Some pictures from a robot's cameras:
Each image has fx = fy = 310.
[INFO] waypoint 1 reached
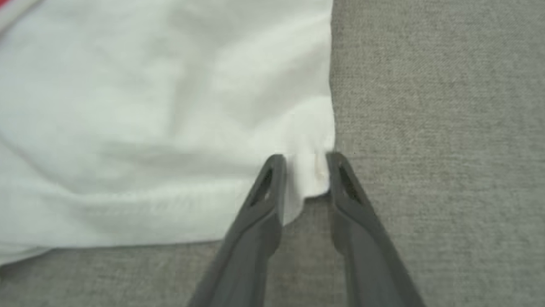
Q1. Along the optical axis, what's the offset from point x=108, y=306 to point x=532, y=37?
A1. 1.1 in.

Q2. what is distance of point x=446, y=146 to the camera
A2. 4.0 in.

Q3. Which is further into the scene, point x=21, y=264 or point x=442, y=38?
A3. Point x=442, y=38.

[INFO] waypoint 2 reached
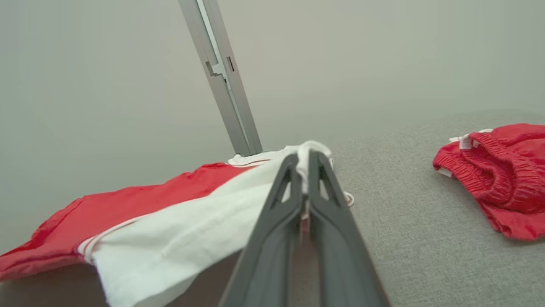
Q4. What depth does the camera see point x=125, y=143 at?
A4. 33.3 in.

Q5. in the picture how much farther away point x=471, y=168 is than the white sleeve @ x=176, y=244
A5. 6.4 in.

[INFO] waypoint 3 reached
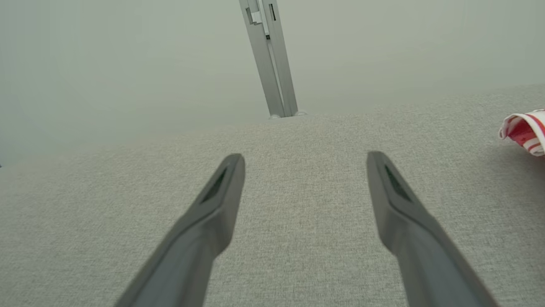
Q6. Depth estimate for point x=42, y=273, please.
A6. 11.4 in.

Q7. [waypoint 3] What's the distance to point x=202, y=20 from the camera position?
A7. 27.1 in.

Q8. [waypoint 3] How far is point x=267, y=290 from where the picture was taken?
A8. 8.6 in.

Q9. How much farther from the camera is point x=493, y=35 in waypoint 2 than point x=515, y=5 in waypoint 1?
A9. 20.8 in.

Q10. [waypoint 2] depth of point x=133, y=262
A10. 5.7 in.

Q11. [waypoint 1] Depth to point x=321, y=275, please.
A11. 3.5 in.

